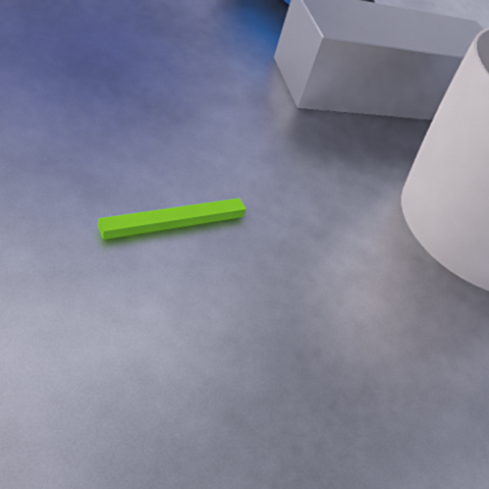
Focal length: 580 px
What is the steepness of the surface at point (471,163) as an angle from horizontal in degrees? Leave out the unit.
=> 87
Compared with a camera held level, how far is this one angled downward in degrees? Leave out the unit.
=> 45
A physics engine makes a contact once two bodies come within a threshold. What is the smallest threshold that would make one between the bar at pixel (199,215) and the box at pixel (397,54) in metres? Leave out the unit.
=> 0.126
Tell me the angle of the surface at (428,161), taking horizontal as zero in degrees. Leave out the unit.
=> 86
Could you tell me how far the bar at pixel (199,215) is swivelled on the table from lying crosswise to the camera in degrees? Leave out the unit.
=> 25
